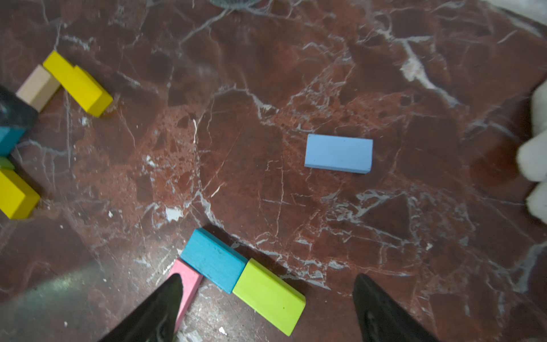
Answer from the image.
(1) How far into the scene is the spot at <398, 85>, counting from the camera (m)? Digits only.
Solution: 0.202
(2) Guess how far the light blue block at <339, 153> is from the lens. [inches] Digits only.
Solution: 7.2
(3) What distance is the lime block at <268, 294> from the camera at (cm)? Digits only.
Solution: 17.2
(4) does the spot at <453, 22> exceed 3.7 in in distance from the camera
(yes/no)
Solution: yes
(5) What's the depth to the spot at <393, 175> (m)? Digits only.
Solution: 0.188
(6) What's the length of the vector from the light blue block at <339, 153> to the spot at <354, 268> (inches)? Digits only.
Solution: 4.0
